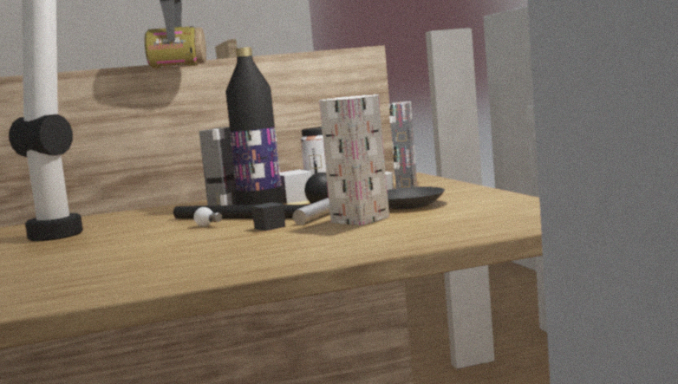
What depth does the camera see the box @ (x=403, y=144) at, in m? Relative to the camera, the box @ (x=403, y=144) sits at a depth of 1.50 metres.
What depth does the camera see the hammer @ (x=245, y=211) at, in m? Relative to the camera, the hammer @ (x=245, y=211) sits at a depth of 1.39 metres.
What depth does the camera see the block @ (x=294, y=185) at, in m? Relative to the camera, the block @ (x=294, y=185) sits at a depth of 1.54 metres.
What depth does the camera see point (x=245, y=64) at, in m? Relative to the camera, point (x=245, y=64) sits at a depth of 1.47 metres.
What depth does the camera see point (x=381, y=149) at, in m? Relative to the camera, point (x=381, y=149) sits at a depth of 1.27 metres.
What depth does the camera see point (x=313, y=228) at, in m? Relative to the camera, point (x=313, y=228) sits at a depth of 1.25 metres.
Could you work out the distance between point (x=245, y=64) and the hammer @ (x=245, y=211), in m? Taking depth into account, point (x=245, y=64) and the hammer @ (x=245, y=211) are 0.29 metres apart.
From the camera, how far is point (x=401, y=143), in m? The range from the camera to point (x=401, y=143) is 1.50 metres.
